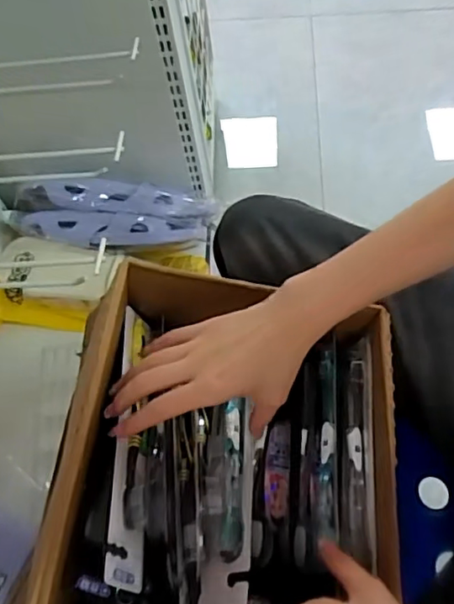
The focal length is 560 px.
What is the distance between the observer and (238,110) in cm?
143.4

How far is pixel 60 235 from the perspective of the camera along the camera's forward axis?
93.7 cm

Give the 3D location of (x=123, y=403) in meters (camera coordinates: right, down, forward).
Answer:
(-0.077, 0.076, 0.427)

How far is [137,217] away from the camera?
36.77 inches

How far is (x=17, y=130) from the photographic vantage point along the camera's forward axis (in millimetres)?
930

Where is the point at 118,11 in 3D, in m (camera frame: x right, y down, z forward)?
(-0.138, -0.373, 0.727)

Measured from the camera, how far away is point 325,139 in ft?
4.30

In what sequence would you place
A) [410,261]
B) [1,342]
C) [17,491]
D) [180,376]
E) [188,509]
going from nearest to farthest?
[410,261]
[180,376]
[188,509]
[17,491]
[1,342]

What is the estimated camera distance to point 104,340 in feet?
1.44

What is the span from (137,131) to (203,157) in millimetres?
128

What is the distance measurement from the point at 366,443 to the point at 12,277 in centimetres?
66.3

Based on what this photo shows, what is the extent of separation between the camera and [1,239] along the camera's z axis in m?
0.97

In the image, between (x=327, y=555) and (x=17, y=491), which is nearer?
(x=327, y=555)

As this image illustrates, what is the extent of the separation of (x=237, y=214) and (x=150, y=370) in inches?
11.00

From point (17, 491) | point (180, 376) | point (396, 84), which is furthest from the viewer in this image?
point (396, 84)

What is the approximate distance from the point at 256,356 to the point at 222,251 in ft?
0.90

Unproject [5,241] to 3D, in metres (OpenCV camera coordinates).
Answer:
(-0.383, -0.105, 0.996)

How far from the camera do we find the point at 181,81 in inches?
32.49

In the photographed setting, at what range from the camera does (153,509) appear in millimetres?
431

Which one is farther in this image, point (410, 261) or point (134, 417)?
point (134, 417)

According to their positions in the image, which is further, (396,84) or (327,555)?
(396,84)

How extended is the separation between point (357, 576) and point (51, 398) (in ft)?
2.00

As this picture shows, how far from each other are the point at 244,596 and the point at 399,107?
122.2cm
